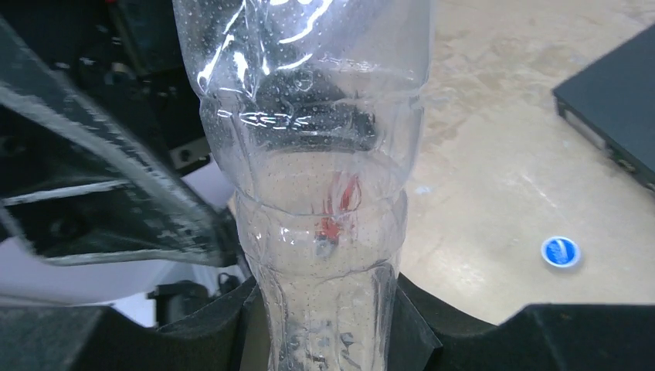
What depth would a depth sensor at the camera report for point (592,235)? In cm, please.
Answer:
30.8cm.
Which sits in front relative to the camera, point (55,212) or point (463,331)?
Answer:
Point (463,331).
Seen from the camera, which is farther off, point (157,177) or point (161,109)?
Answer:
Point (161,109).
What distance is there between point (194,260) and point (161,109)? In cm, please.
Answer:
8.7cm.
